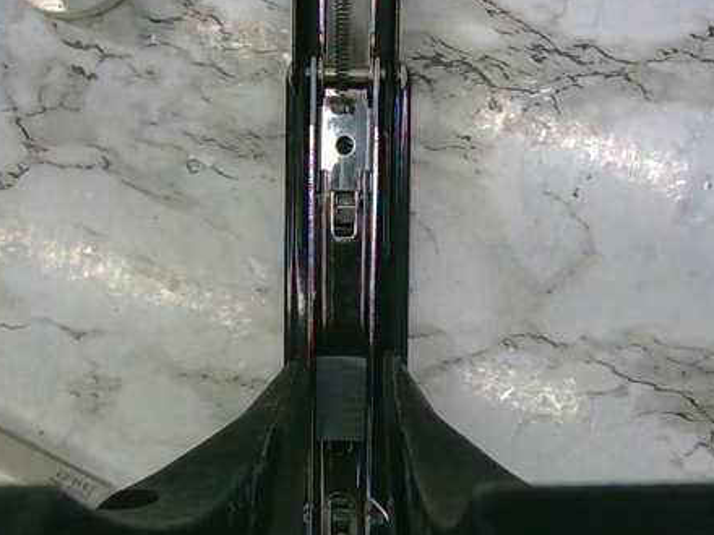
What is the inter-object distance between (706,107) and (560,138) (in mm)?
39

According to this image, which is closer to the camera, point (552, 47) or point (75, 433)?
point (552, 47)

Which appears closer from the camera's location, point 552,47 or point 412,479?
point 412,479

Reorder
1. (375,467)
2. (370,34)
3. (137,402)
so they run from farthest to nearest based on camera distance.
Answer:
1. (137,402)
2. (375,467)
3. (370,34)

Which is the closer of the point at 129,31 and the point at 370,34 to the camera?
the point at 370,34

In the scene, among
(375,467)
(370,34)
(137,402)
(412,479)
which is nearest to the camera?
(412,479)

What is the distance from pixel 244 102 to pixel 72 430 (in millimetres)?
110

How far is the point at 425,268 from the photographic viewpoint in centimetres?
17.8

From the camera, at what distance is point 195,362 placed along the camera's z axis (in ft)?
0.608

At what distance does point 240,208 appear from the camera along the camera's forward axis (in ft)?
0.578

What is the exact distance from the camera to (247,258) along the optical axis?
0.179m

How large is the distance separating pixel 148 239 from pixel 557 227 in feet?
0.371

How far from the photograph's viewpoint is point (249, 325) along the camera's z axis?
182 mm

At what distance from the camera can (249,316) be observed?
0.182m

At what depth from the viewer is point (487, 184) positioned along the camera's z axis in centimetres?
17.3

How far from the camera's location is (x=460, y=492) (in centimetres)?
7.5

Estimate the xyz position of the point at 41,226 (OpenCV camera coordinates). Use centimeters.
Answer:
(-8.8, -1.1, 17.9)

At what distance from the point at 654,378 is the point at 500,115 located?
0.289 ft

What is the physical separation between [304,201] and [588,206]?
7.8 centimetres

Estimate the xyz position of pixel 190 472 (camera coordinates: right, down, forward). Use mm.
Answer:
(-22, 28, 85)

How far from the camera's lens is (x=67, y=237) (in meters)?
0.180

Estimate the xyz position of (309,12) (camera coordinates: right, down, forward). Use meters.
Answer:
(-0.011, -0.057, 0.144)

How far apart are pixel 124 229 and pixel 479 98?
0.103 meters
